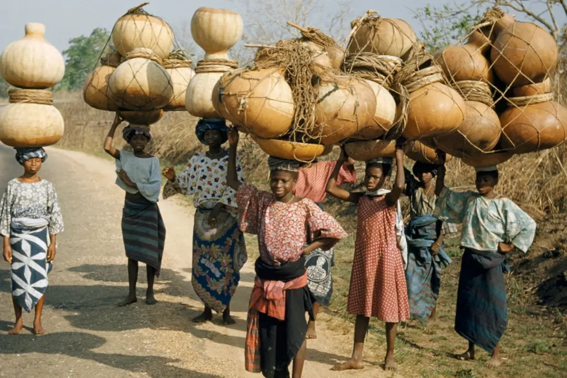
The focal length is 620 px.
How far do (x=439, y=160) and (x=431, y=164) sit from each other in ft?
2.27

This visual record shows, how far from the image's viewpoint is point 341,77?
3643 millimetres

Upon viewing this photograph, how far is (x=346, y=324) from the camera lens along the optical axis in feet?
19.3

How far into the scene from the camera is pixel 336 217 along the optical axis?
1084cm

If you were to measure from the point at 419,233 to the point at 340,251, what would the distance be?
3261 mm

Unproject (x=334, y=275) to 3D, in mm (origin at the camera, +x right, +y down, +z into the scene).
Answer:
(636, 1084, 7773)

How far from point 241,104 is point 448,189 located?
8.21ft

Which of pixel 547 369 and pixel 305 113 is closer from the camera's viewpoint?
pixel 305 113

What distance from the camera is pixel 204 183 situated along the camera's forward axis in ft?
18.0

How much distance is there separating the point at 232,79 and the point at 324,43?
1.09m

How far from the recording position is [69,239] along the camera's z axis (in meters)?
9.16

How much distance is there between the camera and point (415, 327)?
6.01 m

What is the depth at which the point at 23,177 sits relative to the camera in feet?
17.2

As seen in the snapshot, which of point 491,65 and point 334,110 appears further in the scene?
point 491,65

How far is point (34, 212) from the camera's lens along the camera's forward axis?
521 centimetres

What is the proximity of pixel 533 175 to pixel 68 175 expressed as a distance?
11429 millimetres

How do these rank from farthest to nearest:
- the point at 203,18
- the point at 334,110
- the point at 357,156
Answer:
the point at 203,18 → the point at 357,156 → the point at 334,110

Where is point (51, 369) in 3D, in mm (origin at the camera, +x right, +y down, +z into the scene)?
(-1687, 1318, 4512)

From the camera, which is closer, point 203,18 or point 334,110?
point 334,110

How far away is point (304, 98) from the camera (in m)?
3.53

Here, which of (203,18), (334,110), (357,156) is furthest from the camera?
(203,18)

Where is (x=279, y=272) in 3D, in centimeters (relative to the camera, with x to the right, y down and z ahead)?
(-3, 54, 397)

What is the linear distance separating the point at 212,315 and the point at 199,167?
1.43 metres
